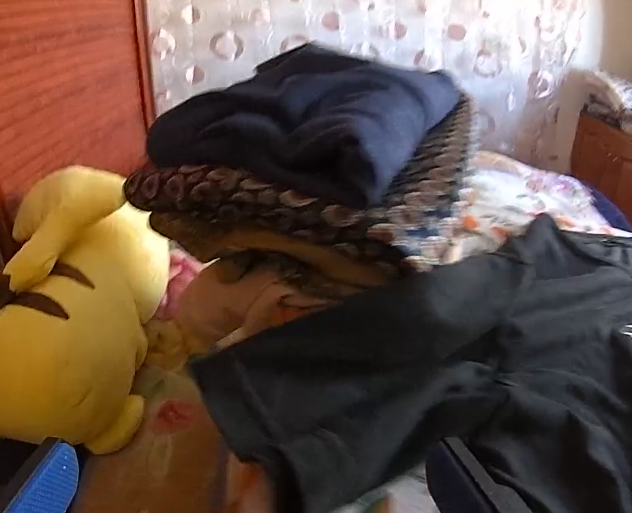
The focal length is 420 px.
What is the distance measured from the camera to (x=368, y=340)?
189 millimetres

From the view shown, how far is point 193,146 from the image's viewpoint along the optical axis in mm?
228

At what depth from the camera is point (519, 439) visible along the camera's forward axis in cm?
16.2

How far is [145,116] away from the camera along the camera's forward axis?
1047mm

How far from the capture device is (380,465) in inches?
5.79

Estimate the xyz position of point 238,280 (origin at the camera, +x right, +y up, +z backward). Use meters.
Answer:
(-0.046, -0.014, -0.252)

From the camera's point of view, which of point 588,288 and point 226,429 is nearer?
point 226,429

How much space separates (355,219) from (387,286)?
0.113ft

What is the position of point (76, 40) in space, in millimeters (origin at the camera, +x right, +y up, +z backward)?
(-423, 436, -633)

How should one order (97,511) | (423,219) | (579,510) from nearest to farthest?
(579,510) < (423,219) < (97,511)

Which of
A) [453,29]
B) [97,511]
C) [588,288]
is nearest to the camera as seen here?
[588,288]

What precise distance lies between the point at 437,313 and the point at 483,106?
2030 mm

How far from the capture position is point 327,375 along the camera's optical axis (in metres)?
0.184

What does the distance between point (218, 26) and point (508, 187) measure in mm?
1400

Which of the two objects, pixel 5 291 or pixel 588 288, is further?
pixel 5 291

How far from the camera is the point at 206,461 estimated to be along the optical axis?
0.391 m

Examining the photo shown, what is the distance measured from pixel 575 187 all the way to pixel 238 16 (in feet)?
5.077

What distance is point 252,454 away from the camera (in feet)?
0.486

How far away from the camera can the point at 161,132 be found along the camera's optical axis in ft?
0.782

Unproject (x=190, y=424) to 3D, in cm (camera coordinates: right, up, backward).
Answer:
(-13.7, -18.4, -42.3)

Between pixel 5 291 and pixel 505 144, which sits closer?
pixel 5 291

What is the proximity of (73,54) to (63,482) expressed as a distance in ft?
2.629

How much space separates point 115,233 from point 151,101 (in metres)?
0.747
